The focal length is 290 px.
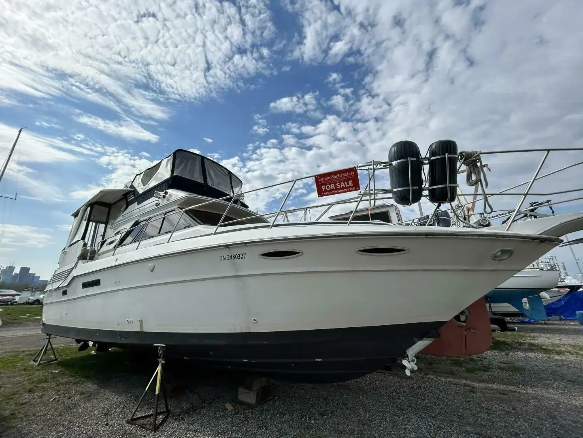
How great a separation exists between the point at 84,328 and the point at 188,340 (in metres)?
2.87

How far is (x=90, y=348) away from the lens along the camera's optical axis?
26.4 feet

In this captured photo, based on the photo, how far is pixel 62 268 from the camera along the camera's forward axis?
6.58m

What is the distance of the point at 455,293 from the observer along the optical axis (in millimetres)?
2799

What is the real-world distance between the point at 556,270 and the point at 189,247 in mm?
13319

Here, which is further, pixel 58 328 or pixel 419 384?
pixel 58 328

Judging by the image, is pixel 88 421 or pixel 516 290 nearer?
pixel 88 421

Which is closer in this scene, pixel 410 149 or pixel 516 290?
pixel 410 149

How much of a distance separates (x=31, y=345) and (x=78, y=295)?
19.1 feet

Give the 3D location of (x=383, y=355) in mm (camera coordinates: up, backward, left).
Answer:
(-1449, -3035, -973)

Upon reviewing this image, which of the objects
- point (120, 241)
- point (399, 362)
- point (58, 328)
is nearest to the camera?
point (399, 362)

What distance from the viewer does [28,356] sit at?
696cm

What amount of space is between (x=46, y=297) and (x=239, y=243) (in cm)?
702

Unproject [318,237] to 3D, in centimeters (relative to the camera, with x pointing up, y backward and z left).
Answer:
(-17, -274, -26)

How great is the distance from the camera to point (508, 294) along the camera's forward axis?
33.9 ft

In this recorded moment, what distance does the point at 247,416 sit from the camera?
3.59m

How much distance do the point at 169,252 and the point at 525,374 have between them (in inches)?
258

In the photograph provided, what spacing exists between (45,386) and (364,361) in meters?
5.25

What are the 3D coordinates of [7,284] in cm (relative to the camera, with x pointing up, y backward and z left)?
(-1656, -7294, 7250)

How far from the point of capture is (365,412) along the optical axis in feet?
12.2

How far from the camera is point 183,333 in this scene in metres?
3.47

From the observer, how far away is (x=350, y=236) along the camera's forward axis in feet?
8.77

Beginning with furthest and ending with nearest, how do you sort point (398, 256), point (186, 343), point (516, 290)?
1. point (516, 290)
2. point (186, 343)
3. point (398, 256)
